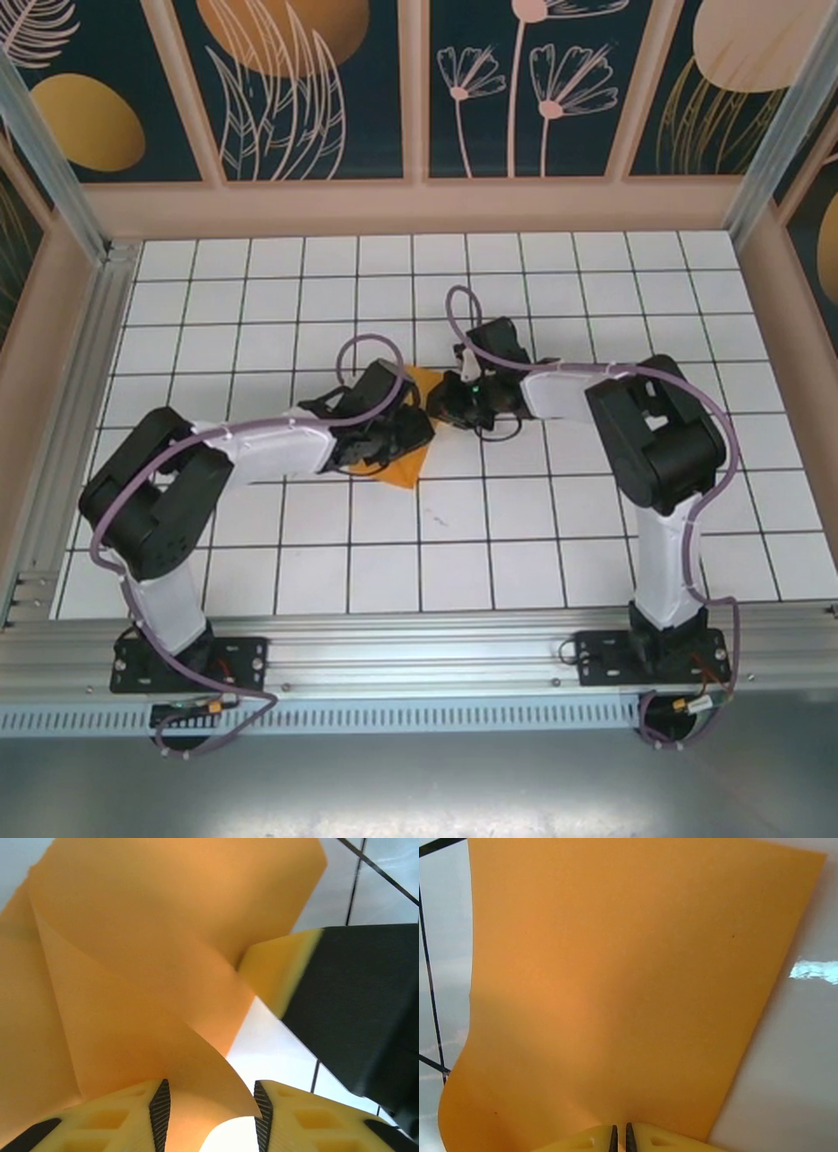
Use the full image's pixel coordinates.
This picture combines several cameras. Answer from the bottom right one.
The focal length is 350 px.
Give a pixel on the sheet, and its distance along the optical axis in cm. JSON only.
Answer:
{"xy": [625, 972], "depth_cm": 8.6}

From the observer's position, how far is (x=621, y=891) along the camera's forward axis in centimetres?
8.4

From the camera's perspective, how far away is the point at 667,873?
0.247 ft

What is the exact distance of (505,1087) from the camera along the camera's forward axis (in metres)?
0.131

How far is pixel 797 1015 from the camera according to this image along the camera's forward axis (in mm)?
64

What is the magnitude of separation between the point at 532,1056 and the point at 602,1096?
3.1cm

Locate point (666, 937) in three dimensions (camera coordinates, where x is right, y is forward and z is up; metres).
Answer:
(0.008, 0.078, 0.012)

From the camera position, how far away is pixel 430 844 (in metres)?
0.142

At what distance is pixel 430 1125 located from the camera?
197 millimetres

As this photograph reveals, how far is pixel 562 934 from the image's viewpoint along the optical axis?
9.8 cm

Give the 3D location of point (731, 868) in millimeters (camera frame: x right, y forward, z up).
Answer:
(19, 67, 23)

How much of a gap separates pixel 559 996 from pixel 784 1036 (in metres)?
0.061

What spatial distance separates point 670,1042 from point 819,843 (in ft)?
0.154

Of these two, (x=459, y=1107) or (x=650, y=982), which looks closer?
(x=650, y=982)

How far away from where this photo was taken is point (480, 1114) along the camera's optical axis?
14.9cm

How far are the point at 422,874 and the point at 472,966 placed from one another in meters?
0.054
